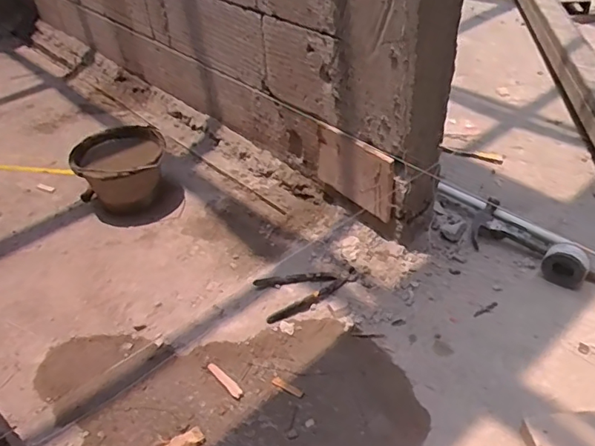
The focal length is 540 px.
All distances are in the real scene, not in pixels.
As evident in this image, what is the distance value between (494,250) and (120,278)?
83.5 centimetres

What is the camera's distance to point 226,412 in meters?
0.93

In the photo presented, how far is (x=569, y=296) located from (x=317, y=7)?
2.526 feet

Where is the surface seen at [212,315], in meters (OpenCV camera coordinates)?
(-0.175, 0.190, 1.107)

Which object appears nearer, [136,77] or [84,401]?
[84,401]

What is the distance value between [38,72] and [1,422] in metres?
1.99

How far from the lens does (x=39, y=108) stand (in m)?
1.97

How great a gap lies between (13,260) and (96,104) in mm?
789

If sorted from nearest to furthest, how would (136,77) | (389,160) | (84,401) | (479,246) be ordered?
(84,401) < (389,160) < (479,246) < (136,77)

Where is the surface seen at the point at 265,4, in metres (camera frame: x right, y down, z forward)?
(-0.070, -0.487, 1.199)

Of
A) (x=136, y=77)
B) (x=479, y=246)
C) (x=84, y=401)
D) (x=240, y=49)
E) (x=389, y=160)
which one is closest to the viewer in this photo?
(x=84, y=401)

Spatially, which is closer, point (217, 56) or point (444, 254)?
point (444, 254)

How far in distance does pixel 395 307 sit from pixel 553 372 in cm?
30.1

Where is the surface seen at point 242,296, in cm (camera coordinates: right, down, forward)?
(-11.7, 15.6, 113.5)

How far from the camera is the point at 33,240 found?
1373 millimetres

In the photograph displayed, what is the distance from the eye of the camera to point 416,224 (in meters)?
1.18

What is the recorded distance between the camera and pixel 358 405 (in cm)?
92.2

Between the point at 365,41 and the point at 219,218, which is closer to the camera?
the point at 365,41

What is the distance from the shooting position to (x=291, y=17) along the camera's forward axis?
3.810 feet

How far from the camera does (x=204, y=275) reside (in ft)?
3.98

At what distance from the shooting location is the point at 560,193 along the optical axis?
1.34 metres

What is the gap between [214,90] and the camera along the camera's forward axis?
4.999 ft

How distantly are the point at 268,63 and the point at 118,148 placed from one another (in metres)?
0.47
